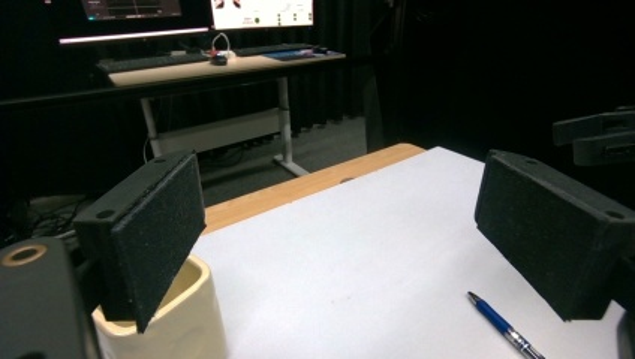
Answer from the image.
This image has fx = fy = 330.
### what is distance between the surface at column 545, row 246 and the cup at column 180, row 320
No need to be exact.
Roughly 23 cm.

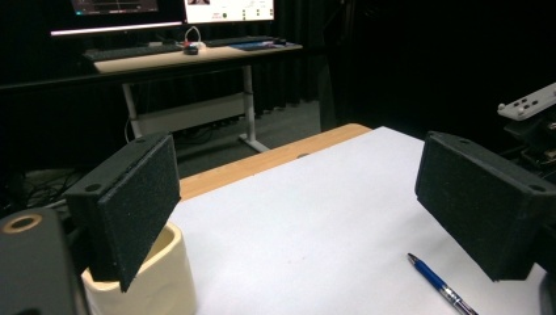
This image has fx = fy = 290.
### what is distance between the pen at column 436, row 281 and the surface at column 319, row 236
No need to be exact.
Roughly 15 cm.

